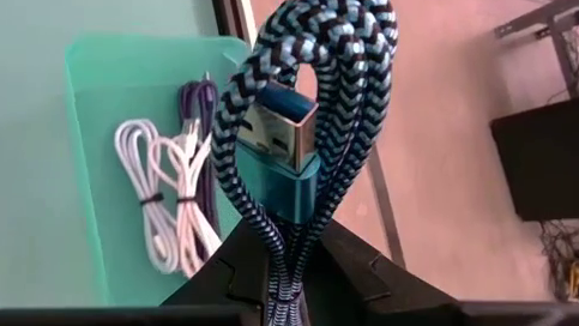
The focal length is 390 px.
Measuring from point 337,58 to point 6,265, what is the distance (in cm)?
24.3

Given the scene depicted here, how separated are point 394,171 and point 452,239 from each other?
0.443 metres

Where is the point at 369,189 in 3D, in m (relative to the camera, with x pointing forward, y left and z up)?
(1.549, -0.307, -0.104)

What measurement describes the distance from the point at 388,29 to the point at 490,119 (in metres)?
2.414

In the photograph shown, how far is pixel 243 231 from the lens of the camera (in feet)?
0.286

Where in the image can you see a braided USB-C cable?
(306, 104)

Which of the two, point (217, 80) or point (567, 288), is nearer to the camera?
point (217, 80)

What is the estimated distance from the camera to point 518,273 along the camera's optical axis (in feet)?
6.903

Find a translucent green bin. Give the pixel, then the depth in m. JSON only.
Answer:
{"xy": [124, 80], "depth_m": 0.273}

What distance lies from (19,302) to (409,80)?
6.040ft

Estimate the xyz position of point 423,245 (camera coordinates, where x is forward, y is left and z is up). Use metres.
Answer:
(1.678, -0.553, -0.342)

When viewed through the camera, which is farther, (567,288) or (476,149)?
(567,288)

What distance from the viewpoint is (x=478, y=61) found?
7.484ft

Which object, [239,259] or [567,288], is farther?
[567,288]

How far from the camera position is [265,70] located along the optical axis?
0.212 feet

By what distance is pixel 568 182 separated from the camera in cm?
203.0

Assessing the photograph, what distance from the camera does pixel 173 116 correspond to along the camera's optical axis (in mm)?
294

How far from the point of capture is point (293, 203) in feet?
0.261

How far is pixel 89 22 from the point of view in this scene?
267 millimetres
